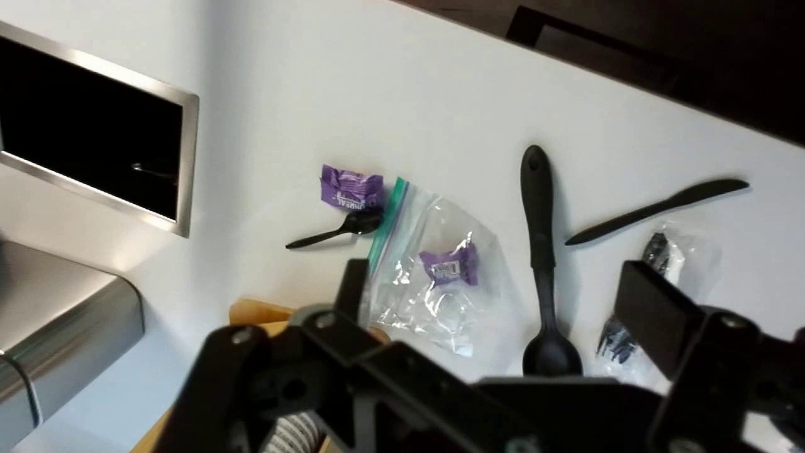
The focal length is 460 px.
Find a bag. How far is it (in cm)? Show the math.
Position in the image: (438, 308)
Edges: (375, 247), (527, 325)
Size in the image = sqrt((527 - 375)^2 + (325 - 247)^2) = 171 px
Physical size ≈ 19.1 cm
Depth = focal length * physical size / size in the image = 460 * 19.1 / 171 = 51.4 cm
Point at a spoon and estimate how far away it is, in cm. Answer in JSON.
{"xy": [543, 255], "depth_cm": 44.8}
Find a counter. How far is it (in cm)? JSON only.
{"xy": [301, 82], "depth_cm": 47.1}
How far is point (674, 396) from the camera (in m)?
0.08
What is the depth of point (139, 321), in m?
0.66
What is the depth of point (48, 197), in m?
0.63
